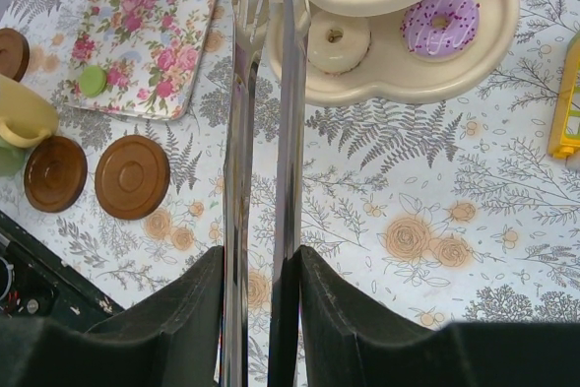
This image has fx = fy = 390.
**Where is the purple donut left-right relative to the gripper fingers, and how far? Report lengths in inches.**
About 6.4in to the right.

**How much approach distance remains between the fingertips and the purple donut? Report lengths in inches.**
About 10.9in, forward only.

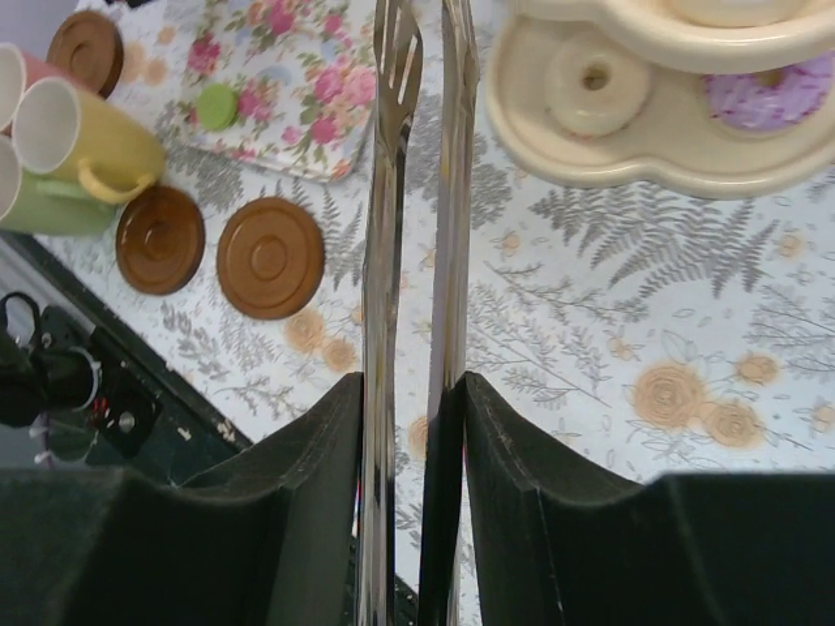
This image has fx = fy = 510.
**Where is the floral tray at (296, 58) left-right relative to the gripper fingers, and how far? Report lengths in inches.**
About 4.3in to the left.

**How much approach distance remains between the fingertips and the purple donut? Report lengths in inches.**
About 8.4in, forward only.

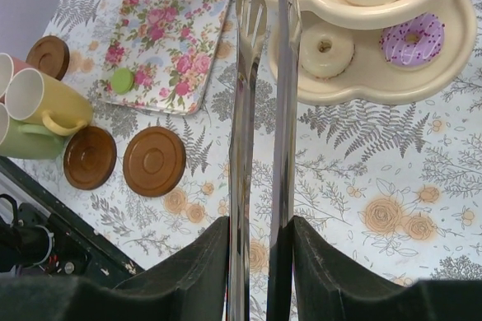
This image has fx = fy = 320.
**Where is the purple donut left-right relative to the gripper fingers, and how far? Report lengths in inches.**
About 6.5in to the right.

**How much approach distance remains between the fingertips and the purple donut? Report lengths in inches.**
About 10.7in, forward only.

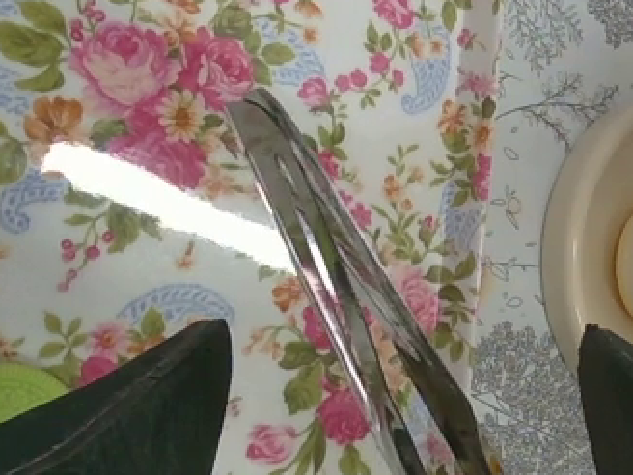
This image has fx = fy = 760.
**Where is the floral tray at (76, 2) left-right relative to the gripper fingers, and how far? Report lengths in inches.**
About 4.2in to the left.

**How much approach distance remains between the fingertips and the floral tray? Report lengths in inches.**
About 5.2in, forward only.

